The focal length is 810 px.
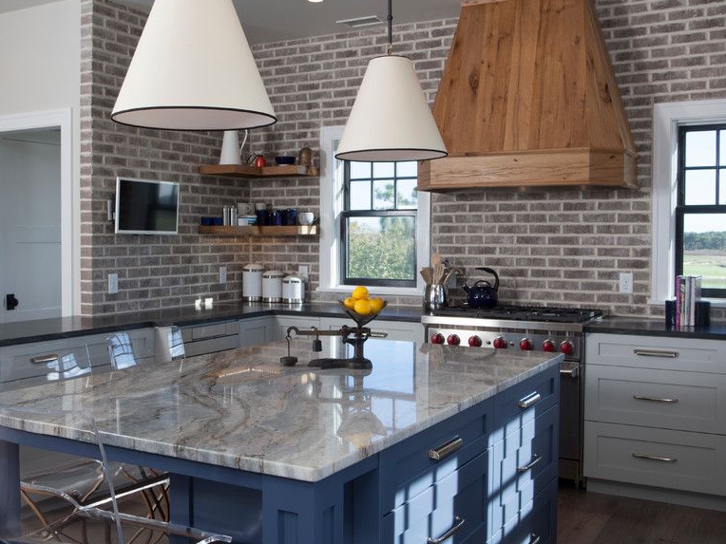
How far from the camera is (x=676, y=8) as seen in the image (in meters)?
4.84

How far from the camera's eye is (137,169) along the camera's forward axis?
5.19 meters

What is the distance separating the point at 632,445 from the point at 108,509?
285 centimetres

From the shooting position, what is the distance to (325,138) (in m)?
5.98

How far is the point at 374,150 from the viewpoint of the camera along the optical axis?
2.84m

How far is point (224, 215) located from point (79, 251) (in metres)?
1.22

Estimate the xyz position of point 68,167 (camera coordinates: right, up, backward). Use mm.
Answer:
(-1812, 644, -4906)

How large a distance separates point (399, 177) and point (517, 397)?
303 cm

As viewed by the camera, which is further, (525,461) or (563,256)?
(563,256)

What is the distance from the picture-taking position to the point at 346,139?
285 centimetres

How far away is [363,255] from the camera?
599 cm

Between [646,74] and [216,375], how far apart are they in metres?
3.42

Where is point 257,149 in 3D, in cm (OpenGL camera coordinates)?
(-81, 94, -617)

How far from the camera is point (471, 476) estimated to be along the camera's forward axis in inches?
105

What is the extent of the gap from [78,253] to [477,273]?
2568 millimetres

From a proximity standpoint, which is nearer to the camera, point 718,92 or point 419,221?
point 718,92

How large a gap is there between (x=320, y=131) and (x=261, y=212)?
0.75 meters

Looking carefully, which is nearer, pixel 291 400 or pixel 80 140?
pixel 291 400

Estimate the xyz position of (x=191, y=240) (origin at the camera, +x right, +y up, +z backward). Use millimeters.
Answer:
(-1224, 224, -5727)

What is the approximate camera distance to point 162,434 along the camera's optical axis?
2.03 meters

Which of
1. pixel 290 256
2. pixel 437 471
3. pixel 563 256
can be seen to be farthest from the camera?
pixel 290 256

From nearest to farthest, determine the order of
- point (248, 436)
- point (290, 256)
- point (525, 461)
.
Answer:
point (248, 436) < point (525, 461) < point (290, 256)

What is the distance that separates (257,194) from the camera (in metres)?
6.30
